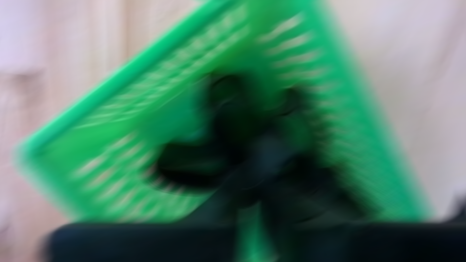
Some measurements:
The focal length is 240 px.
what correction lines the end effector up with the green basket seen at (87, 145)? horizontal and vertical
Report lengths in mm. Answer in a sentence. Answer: Shift it 73 millimeters to the left and 16 millimeters up.
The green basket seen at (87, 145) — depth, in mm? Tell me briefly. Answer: 100 millimeters or so.
